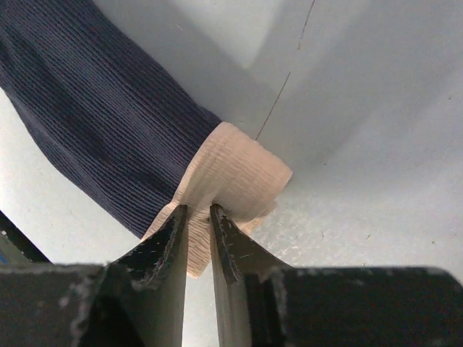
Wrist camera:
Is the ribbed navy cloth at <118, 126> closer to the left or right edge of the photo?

Left.

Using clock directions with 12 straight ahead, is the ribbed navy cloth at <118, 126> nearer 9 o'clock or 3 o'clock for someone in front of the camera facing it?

3 o'clock.

